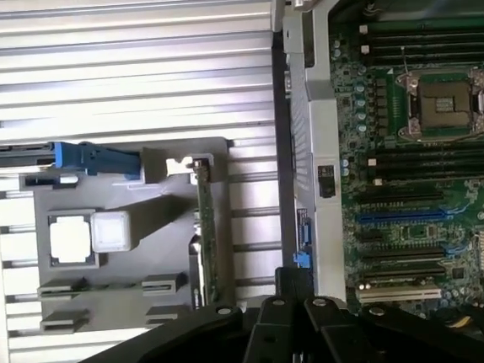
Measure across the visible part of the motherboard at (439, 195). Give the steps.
Physical size ~ 30.7 cm
Edge pixels: (432, 20), (445, 310)
Size in the image = sqrt((445 - 432)**2 + (310 - 20)**2) = 290 px
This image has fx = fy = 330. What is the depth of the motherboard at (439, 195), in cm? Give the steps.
Distance = focal length * physical size / size in the image = 330 * 30.7 / 290 = 34.9 cm
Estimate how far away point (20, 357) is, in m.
0.38
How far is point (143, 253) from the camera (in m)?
0.37
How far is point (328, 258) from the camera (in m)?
0.20
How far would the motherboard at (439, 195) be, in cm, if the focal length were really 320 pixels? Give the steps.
Distance = focal length * physical size / size in the image = 320 * 30.7 / 290 = 33.9 cm
